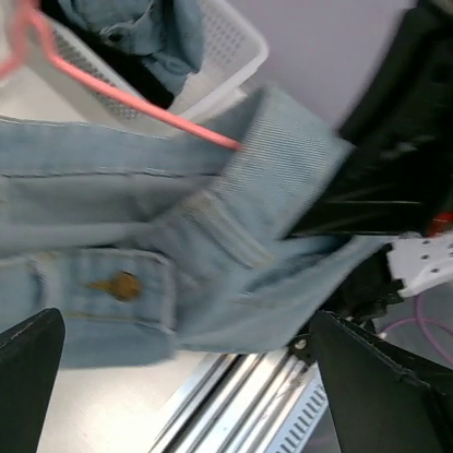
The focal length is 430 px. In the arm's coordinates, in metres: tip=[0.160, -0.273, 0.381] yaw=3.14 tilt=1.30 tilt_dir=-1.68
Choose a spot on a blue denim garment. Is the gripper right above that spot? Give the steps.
Blue denim garment: at (130, 197)
Spot straight below the gripper: (78, 409)
Gap right in the picture ≈ -0.015 m, ignoring height (the point only appears right of the landing spot because of the viewpoint)
Gap up in the picture ≈ 0.084 m
Picture right, in the arm's axes = (cos(yaw), sin(yaw)) = (cos(3.14), sin(3.14)) = (-1.000, 0.002)
Picture up, in the arm's axes = (-sin(yaw), cos(yaw)) = (-0.002, -1.000)
Move = gap right × picture right + gap up × picture up = -0.015 × (-1.000, 0.002) + 0.084 × (-0.002, -1.000) = (0.015, -0.084) m
New position = tip + move = (0.160, -0.273) + (0.015, -0.084) = (0.175, -0.357) m
Length of the move = √(0.015² + (-0.084)²) = 0.085 m
Lined up (within 0.02 m)? 0.085 ≥ 0.02, so no
